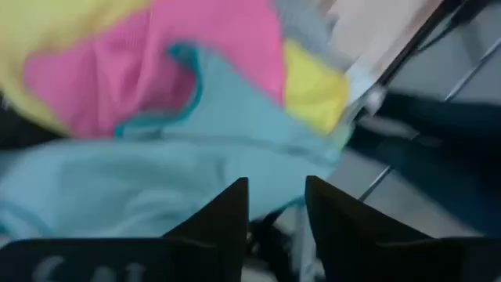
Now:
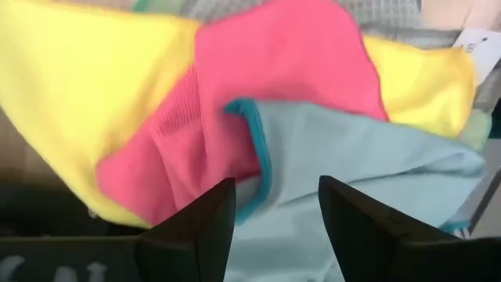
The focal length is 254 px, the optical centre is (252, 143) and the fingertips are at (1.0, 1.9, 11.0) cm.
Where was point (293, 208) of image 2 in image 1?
[191, 145]
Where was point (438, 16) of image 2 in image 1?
[341, 48]
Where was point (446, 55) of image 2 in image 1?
[336, 79]
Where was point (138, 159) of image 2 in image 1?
[73, 66]
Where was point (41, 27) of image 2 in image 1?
out of view
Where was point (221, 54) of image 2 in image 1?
[175, 9]
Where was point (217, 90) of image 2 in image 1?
[163, 32]
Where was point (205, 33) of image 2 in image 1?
out of view
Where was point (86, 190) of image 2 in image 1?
[6, 77]
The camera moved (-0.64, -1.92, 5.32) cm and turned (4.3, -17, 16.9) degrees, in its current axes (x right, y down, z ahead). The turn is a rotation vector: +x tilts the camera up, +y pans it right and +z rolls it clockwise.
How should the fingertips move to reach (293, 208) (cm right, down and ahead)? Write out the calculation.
Match in image 1: (191, 145)
Lens distortion: small
Without the rotation = (191, 145) rotated by (-4.3, 17, -16.9) degrees = (272, 170)
Parallax in y = 170 - 208 = -38 px
Pixels from centre = 170 - 143 = 27 px
Depth = (focal length * move down - pixels from centre * move ahead) / parallax = (254 * (-1.92) - 27 * 5.32) / (-38) = (-487.68 - 143.64) / (-38) = -631.32 / (-38) = 16.6 cm
Right of the camera = (x - centre x) * depth / focal length = (293 - 252) * 16.6 / 254 = 2.7 cm
Down from the camera = (y - centre y) * depth / focal length = (208 - 143) * 16.6 / 254 = 4.2 cm
Offset = (right, down, depth) - fingertips = (2.7, 4.2, 16.6) - (1.0, 1.9, 11.0) = (1.7, 2.3, 5.6) cm
Between the fingers? no
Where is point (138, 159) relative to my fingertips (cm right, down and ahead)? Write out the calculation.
Match in image 1: (73, 66)
Lens distortion: small
Without the rotation = (73, 66) rotated by (-4.3, 17, -16.9) degrees = (160, 132)
Parallax in y = 132 - 159 = -27 px
Pixels from centre = 132 - 143 = -11 px
Depth = (focal length * move down - pixels from centre * move ahead) / parallax = (254 * (-1.92) - (-11) * 5.32) / (-27) = (-487.68 - (-58.52)) / (-27) = -429.16 / (-27) = 15.9 cm
Right of the camera = (x - centre x) * depth / focal length = (138 - 252) * 15.9 / 254 = -7.1 cm
Down from the camera = (y - centre y) * depth / focal length = (159 - 143) * 15.9 / 254 = 1.0 cm
Offset = (right, down, depth) - fingertips = (-7.1, 1.0, 15.9) - (1.0, 1.9, 11.0) = (-8.1, -0.9, 4.9) cm
Between the fingers? no
